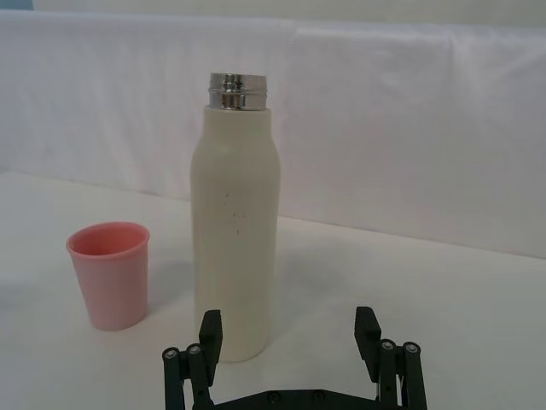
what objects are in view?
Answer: bottle, cup, black gripper
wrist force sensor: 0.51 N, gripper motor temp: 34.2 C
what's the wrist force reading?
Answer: The wrist force sensor reads 0.51 N.
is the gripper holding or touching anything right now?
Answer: nothing, jaws are open and empty
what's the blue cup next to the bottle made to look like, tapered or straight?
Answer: The cup is pink, not blue, and it's tapered.
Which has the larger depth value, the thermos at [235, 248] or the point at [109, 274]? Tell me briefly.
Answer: Probably the point at [109, 274].
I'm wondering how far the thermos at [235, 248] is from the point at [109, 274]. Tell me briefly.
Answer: Around 11.8 cm, point to point.
